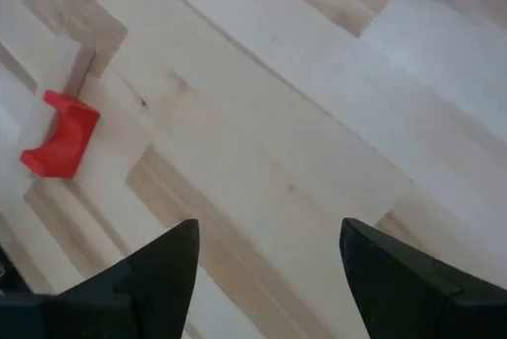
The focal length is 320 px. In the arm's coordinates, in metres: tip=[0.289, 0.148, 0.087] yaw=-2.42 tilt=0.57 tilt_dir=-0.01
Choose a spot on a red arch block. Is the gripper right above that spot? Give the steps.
Red arch block: pixel (53, 160)
Where the gripper would land: (324, 212)
Gap right in the image ~ -0.206 m
Gap up in the image ~ 0.034 m
Image right, in the arm's axes = (cos(yaw), sin(yaw)) = (cos(-2.42), sin(-2.42)) = (-0.751, -0.661)
Image up, in the arm's axes = (-sin(yaw), cos(yaw)) = (0.661, -0.751)
Move = gap right * image right + gap up * image up = -0.206 * (-0.751, -0.661) + 0.034 * (0.661, -0.751) = (0.177, 0.111) m
New position = tip + move = (0.289, 0.148) + (0.177, 0.111) = (0.466, 0.259) m
Length of the move = sqrt(0.177**2 + 0.111**2) = 0.209 m
Lined up (within 0.02 m)? 0.209 >= 0.02, so no
